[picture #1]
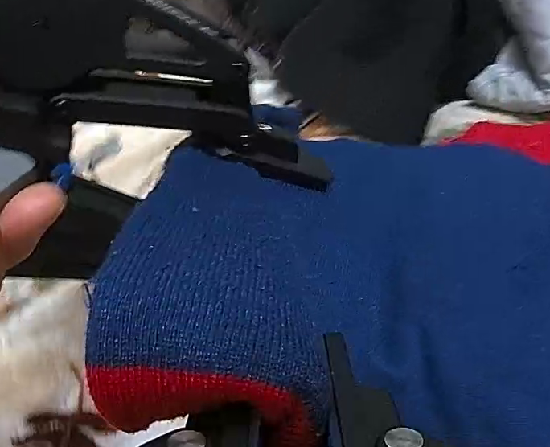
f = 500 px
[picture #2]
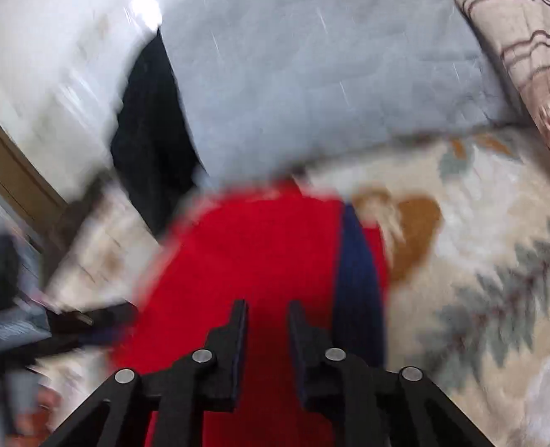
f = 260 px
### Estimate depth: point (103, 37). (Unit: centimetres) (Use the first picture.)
Looks like 11.7 cm.

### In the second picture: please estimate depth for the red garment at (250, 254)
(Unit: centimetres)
That's 20.3 cm.

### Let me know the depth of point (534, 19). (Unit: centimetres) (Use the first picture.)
Maybe 32.9 cm.

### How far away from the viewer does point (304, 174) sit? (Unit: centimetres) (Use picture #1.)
The camera is 17.7 cm from point (304, 174).

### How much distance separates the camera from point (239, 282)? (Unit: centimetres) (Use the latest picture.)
19.2 cm.

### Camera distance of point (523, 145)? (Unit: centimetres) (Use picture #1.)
It's roughly 28.9 cm from the lens.

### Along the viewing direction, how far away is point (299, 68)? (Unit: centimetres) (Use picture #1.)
Depth: 44.2 cm.

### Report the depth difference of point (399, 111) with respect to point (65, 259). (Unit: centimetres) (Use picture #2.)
Estimated -34.7 cm.

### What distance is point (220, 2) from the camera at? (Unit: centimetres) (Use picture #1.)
Depth: 57.2 cm.

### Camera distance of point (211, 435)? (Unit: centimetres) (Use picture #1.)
8.2 cm or so.

